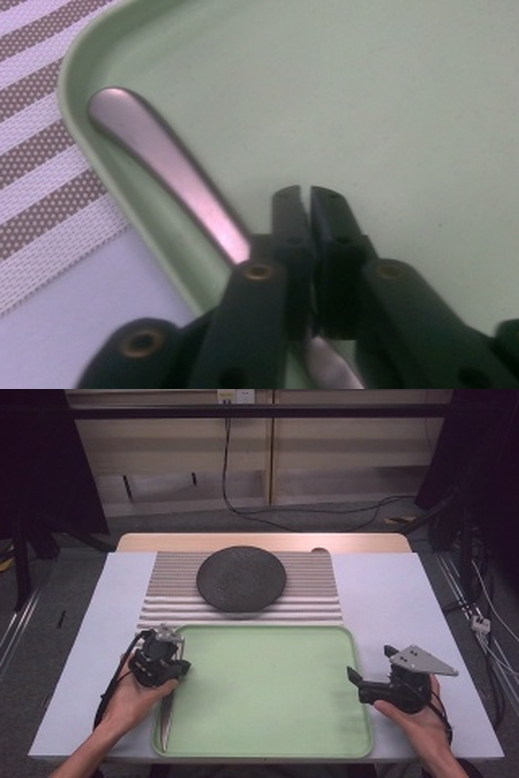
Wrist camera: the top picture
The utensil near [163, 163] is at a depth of 11.9 centimeters.
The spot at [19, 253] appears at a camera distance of 11.6 centimeters.
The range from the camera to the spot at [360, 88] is 13.0 centimeters.
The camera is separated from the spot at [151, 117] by 12.3 centimeters.
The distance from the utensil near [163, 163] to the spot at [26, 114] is 5.6 centimeters.
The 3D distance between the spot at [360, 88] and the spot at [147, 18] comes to 8.4 centimeters.
